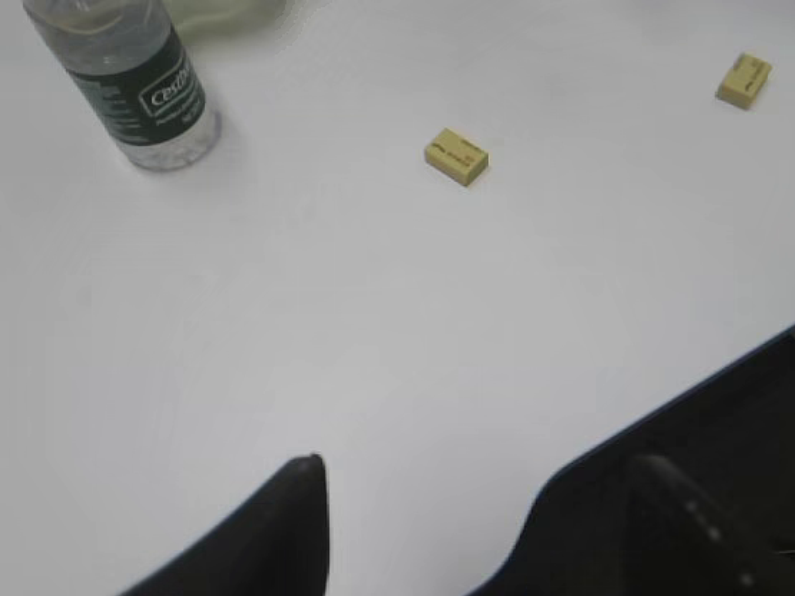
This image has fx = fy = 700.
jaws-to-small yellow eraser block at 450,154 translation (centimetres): left: 0.9, up: 1.9, forward: 30.9
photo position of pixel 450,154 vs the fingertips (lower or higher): higher
